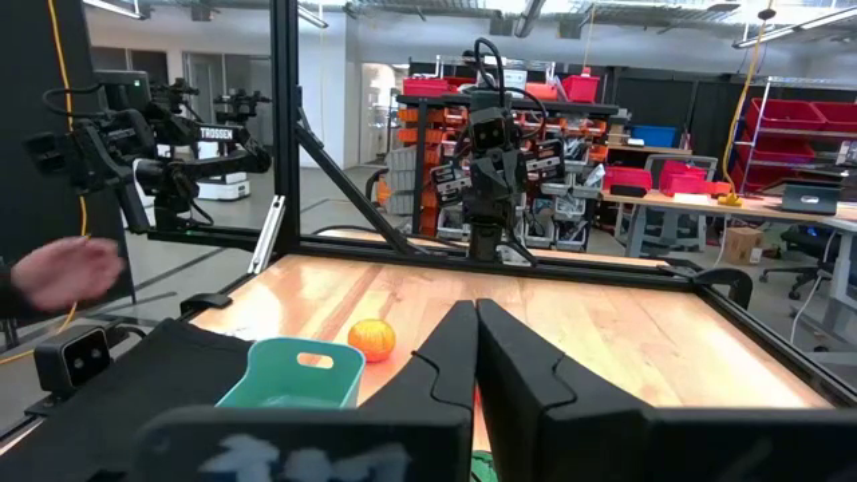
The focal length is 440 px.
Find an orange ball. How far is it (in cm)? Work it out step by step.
Position in the image: (370, 334)
Edges: (356, 322), (389, 352)
Size in pixels = √((389 - 356)² + (352 - 322)²) = 45 px
Real size ≈ 4.8 cm
Depth = focal length · real size / size in pixels = 440 · 4.8 / 45 = 46.9 cm
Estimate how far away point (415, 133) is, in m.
2.607
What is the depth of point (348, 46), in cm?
484.8
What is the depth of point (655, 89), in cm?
383.9
